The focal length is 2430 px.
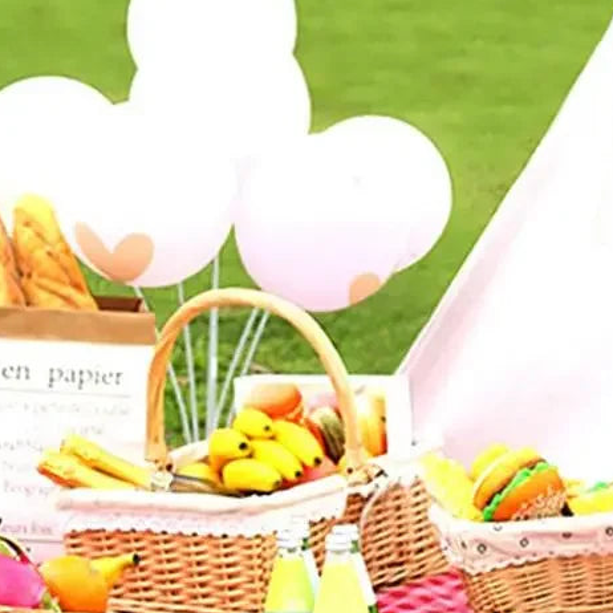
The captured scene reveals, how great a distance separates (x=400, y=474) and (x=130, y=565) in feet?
1.60

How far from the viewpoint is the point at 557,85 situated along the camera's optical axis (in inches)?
397

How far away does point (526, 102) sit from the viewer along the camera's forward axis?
9836 mm

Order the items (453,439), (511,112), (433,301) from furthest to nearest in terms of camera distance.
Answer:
(511,112), (433,301), (453,439)

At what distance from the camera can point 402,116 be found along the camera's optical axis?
970cm

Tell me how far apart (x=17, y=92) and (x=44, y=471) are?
75cm

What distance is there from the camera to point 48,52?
421 inches

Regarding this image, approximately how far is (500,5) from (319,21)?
85 centimetres

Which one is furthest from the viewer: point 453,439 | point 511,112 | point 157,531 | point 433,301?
point 511,112

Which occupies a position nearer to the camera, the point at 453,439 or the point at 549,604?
the point at 549,604

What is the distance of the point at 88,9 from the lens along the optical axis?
1088cm

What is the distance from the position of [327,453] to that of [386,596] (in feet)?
0.84

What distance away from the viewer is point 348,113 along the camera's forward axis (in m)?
9.85

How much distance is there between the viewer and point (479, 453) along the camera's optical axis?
4250mm

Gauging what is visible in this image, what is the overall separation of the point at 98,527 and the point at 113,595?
0.38ft

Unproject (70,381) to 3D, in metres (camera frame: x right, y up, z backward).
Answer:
(-0.37, -0.12, -3.83)

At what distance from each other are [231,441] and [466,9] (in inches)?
285

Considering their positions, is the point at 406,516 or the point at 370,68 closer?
the point at 406,516

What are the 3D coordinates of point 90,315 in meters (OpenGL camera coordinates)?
(-0.34, -0.01, -3.82)

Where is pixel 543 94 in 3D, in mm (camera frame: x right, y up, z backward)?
(972, 868, -9959)

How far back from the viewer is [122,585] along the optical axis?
3.63 metres

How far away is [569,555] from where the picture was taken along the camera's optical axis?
356 centimetres

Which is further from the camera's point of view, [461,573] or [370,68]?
[370,68]
